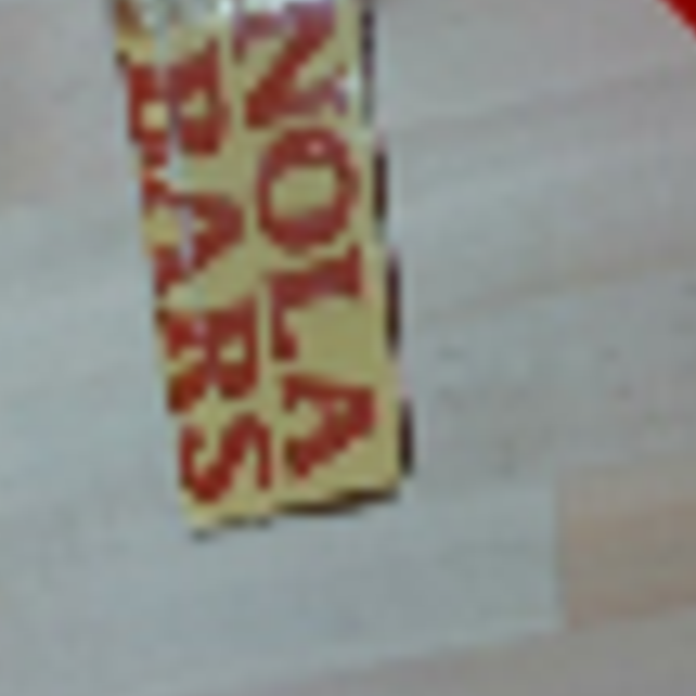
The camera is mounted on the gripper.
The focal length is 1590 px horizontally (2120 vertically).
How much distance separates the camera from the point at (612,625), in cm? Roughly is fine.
40 centimetres.

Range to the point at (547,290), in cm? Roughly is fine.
37 centimetres.

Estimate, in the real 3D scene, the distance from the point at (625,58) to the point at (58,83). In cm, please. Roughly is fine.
12 centimetres.

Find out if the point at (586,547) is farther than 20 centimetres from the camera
Yes.

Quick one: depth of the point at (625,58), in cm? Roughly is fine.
35 centimetres.

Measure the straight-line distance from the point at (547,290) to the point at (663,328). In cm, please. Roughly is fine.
3 centimetres.

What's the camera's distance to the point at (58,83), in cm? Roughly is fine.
34 centimetres.

